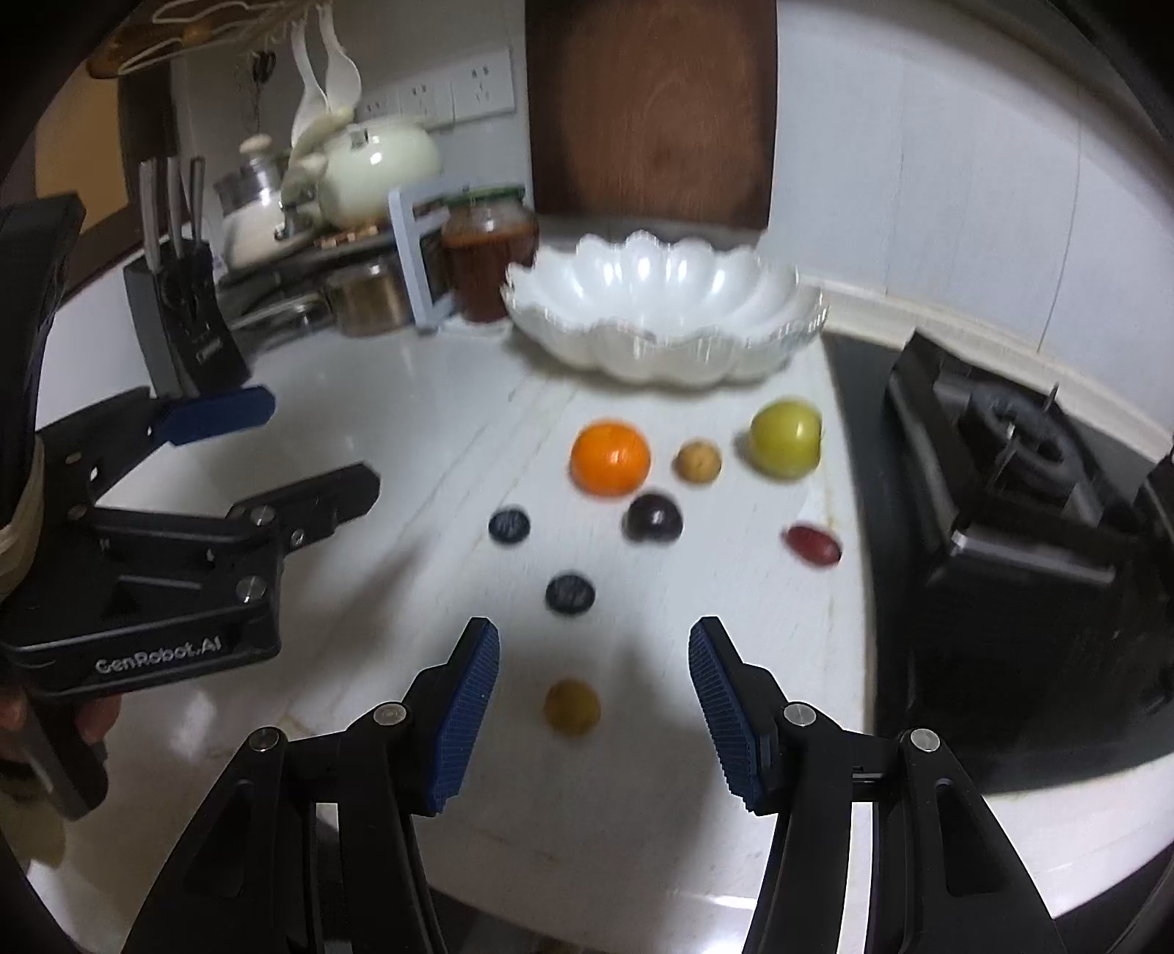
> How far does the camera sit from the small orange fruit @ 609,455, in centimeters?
Depth: 24.3 centimeters.
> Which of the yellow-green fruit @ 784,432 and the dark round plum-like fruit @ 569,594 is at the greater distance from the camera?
I think the yellow-green fruit.
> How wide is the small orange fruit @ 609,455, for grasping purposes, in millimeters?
44 millimeters
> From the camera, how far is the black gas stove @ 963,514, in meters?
Somewhere near 0.198 meters.
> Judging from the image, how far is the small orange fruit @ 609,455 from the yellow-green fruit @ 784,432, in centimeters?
My estimate is 10.1 centimeters.
